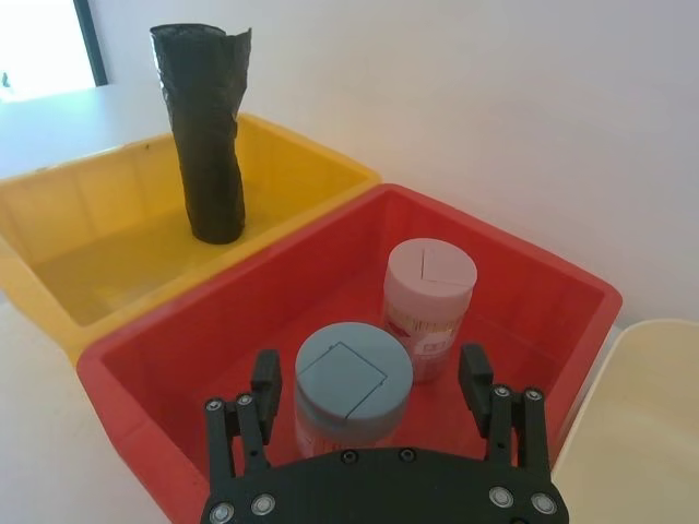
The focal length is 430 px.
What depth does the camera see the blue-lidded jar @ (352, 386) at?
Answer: 169 millimeters
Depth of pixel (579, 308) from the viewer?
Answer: 264 millimeters
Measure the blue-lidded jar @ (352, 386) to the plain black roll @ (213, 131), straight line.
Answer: 212 millimeters
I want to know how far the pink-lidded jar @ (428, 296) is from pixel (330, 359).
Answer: 67 millimeters
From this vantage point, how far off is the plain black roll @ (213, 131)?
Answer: 297 millimeters
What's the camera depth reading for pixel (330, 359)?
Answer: 177 millimeters
